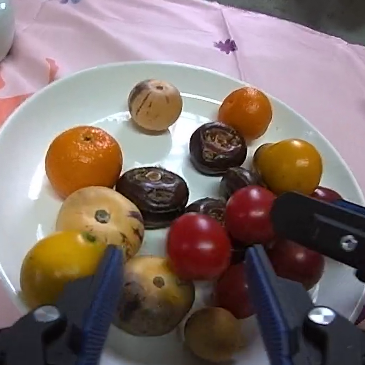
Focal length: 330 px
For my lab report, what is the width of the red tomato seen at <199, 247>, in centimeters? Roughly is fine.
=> 3 centimeters
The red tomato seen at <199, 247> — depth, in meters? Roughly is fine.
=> 0.14 meters
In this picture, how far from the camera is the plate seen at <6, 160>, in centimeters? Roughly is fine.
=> 18 centimeters
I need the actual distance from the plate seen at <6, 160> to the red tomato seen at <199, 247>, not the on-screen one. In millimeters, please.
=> 124 millimeters
